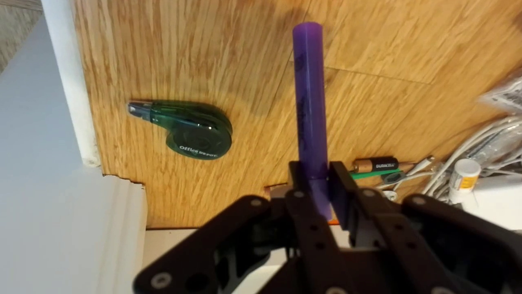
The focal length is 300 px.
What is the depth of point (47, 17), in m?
0.186
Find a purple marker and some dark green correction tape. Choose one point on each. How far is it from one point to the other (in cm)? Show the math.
Purple marker: pixel (310, 98), depth ≈ 16.5 cm
Dark green correction tape: pixel (197, 132), depth ≈ 23.4 cm
Gap across the image ≈ 7.9 cm
Depth gap = 23.4 - 16.5 = 6.9 cm
Distance = sqrt(gap across the image^2 + depth gap^2) = sqrt(7.9^2 + 6.9^2) = 10.5 cm
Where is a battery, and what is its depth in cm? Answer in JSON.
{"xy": [374, 164], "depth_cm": 32.0}
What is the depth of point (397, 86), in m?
0.256
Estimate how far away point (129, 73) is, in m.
0.214
